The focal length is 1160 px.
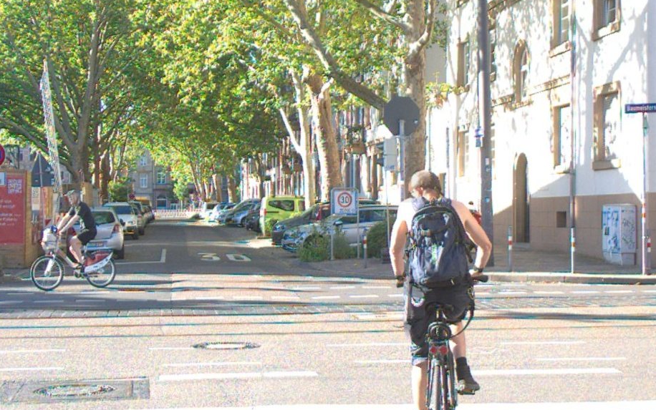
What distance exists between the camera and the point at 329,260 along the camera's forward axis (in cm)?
3031

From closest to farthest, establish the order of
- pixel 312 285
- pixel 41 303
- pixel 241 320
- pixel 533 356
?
1. pixel 533 356
2. pixel 241 320
3. pixel 41 303
4. pixel 312 285

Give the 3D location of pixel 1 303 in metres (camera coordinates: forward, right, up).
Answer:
(19.82, -5.63, -1.62)

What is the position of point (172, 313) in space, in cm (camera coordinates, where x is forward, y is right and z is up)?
(1805, -243, -163)

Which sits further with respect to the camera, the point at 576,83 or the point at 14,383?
the point at 576,83

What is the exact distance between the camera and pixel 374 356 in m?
12.2

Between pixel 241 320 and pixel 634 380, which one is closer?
pixel 634 380

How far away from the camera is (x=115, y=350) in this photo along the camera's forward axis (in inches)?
501

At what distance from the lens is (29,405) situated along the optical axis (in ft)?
30.7

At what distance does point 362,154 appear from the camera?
6511 centimetres

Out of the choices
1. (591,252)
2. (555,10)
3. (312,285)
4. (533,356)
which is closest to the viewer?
(533,356)

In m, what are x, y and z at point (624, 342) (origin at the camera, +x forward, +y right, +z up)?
(13.59, 3.48, -1.53)

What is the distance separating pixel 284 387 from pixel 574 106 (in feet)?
74.4

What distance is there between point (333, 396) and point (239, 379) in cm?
131

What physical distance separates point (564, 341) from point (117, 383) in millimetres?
5562

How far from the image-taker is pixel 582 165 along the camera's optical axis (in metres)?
30.8

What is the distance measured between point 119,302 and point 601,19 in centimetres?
1558

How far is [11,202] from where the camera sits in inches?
1193

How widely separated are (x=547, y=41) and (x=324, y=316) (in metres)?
18.7

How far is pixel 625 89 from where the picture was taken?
91.8 feet

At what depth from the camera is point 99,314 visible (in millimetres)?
17917

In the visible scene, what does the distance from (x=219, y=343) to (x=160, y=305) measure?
20.3 ft
